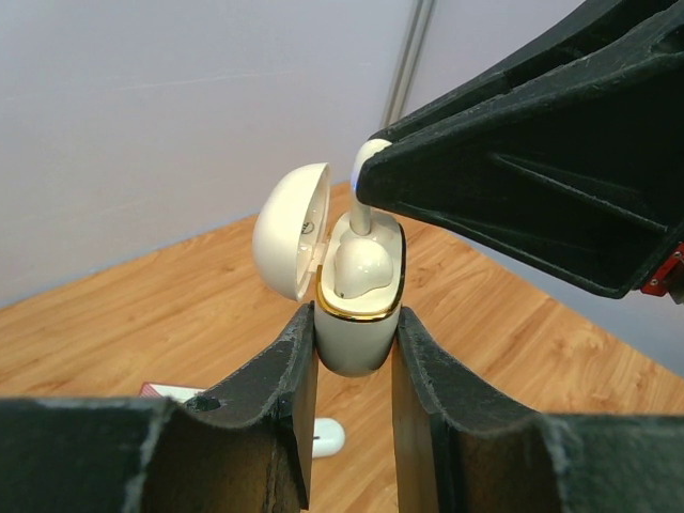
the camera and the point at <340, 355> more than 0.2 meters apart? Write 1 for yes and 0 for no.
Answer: 0
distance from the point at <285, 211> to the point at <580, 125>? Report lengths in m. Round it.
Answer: about 0.07 meters
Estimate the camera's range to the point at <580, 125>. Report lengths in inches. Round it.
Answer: about 4 inches
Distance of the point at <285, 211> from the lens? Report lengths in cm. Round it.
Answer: about 11 centimeters
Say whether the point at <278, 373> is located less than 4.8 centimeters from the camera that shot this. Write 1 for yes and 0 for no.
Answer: 0
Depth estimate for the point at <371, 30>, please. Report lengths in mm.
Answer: about 761 millimeters
